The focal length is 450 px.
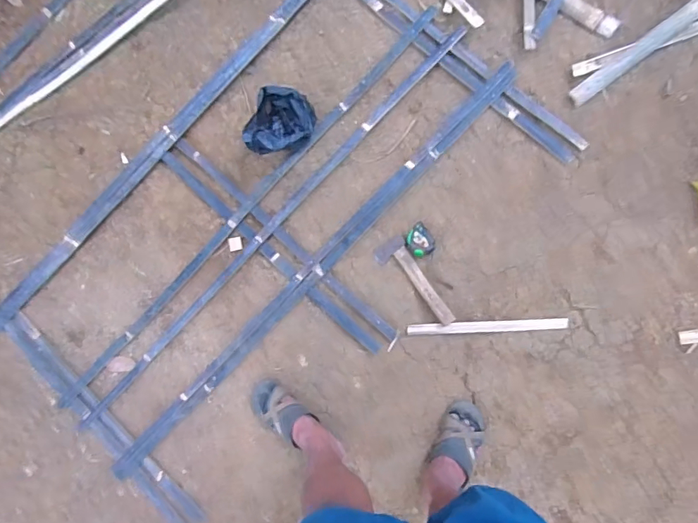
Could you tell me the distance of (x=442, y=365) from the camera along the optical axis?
1.158 m

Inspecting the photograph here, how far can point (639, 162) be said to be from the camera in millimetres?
1170

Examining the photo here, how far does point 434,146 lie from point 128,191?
89.4 centimetres

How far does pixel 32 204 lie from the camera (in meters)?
1.332

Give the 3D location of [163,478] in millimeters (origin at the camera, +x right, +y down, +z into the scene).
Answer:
(-519, 607, 1188)

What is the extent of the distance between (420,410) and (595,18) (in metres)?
1.112

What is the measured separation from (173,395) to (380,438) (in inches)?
23.23

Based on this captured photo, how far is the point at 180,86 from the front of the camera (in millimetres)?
1338

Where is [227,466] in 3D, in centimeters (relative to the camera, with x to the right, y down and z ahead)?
(-33.9, 57.3, 119.2)

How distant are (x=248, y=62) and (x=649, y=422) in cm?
142.2

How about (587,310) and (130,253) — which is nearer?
(587,310)

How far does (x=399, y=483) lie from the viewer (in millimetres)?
1120

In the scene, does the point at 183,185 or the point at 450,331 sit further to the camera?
the point at 183,185

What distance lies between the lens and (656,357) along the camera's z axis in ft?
3.609

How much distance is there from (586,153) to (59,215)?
1.507 metres

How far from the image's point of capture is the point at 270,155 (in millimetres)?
1277

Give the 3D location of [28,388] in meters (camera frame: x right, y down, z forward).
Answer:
(-0.928, 0.368, 1.242)

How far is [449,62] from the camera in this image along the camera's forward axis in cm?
125.6

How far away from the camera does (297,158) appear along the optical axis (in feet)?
4.138

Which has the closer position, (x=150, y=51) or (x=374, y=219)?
(x=374, y=219)

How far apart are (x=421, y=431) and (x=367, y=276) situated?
434 mm
